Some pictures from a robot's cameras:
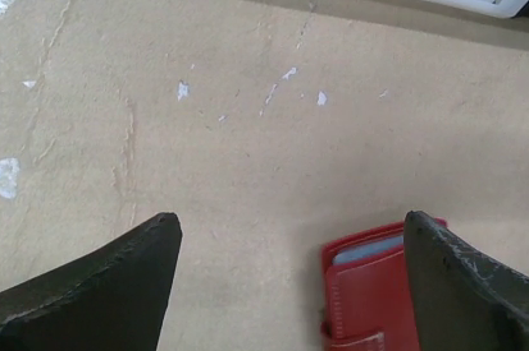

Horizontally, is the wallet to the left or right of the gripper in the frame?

right

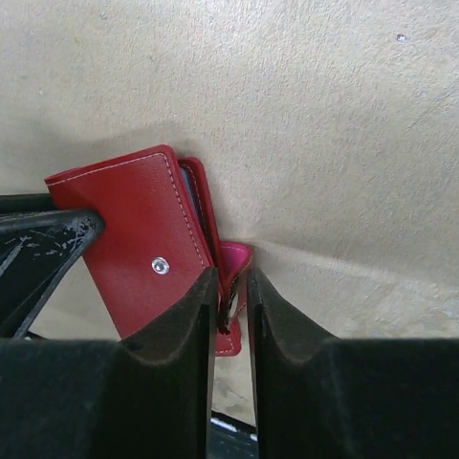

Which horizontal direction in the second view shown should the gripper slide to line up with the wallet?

left

